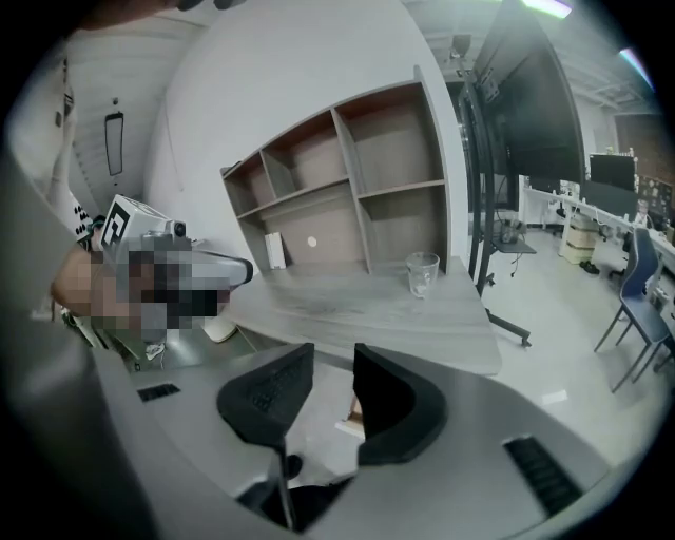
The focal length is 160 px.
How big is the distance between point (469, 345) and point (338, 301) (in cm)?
35.7

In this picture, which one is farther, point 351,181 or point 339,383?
point 339,383

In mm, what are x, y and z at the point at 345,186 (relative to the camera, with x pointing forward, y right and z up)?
(568, 18, 315)

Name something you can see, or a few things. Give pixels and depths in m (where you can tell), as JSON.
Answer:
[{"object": "stand", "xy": [477, 190], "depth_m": 0.824}, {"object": "clear glass", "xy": [422, 275]}]

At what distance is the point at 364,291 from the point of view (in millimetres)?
494

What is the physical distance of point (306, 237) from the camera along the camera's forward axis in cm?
77.6

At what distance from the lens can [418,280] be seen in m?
0.372

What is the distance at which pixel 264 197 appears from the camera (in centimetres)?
75.0

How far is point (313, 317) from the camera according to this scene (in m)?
0.439

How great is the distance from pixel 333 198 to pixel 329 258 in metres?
0.291

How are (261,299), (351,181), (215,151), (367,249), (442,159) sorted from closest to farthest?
1. (442,159)
2. (351,181)
3. (367,249)
4. (261,299)
5. (215,151)

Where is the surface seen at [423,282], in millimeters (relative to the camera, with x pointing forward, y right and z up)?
(365, 203, -34)

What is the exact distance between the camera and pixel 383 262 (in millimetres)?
639

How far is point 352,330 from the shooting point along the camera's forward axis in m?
0.363

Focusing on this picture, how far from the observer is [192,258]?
0.369 feet

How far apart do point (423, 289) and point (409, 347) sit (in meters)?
0.159

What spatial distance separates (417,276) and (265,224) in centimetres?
82.3

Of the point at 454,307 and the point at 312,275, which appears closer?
the point at 454,307
